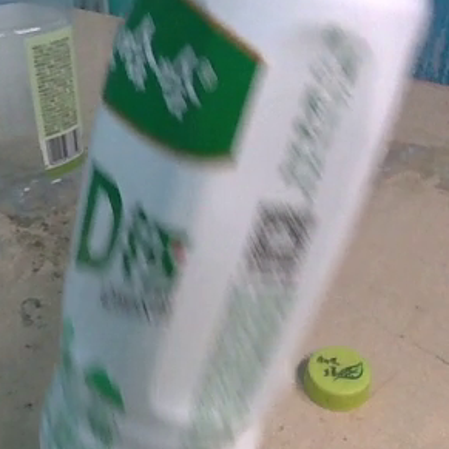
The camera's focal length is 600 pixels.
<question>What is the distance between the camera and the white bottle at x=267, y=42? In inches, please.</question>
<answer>About 3.7 inches</answer>
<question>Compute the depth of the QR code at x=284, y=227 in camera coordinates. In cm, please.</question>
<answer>About 11.3 centimeters</answer>
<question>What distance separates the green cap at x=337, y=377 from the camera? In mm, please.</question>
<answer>About 273 millimeters</answer>
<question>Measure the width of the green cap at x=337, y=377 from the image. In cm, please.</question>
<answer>About 3.0 centimeters</answer>
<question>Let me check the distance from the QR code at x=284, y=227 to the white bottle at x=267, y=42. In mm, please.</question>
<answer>About 35 millimeters</answer>
